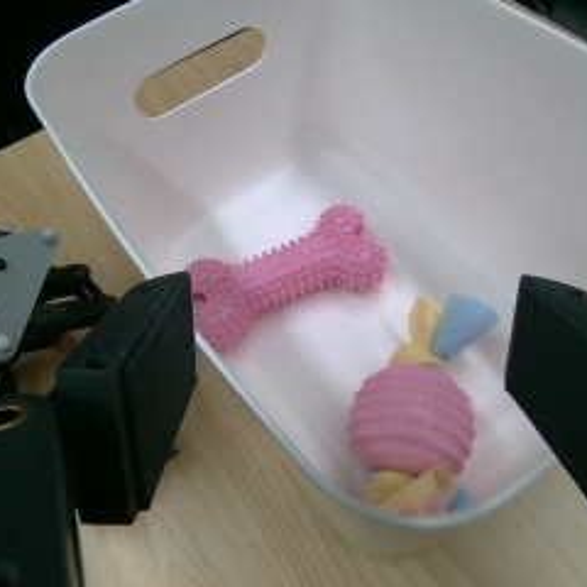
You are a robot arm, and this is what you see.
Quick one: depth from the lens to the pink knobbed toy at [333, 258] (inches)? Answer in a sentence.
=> Seen from the camera, the pink knobbed toy at [333, 258] lies at a depth of 12.0 inches.
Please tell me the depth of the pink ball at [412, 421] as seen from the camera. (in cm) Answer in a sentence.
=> The pink ball at [412, 421] lies at roughly 22.3 centimetres from the camera.
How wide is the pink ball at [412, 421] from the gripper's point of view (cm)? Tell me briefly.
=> The width of the pink ball at [412, 421] is 5.4 centimetres.
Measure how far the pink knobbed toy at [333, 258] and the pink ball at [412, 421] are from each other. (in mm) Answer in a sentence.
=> The distance separating the pink knobbed toy at [333, 258] and the pink ball at [412, 421] is roughly 114 millimetres.
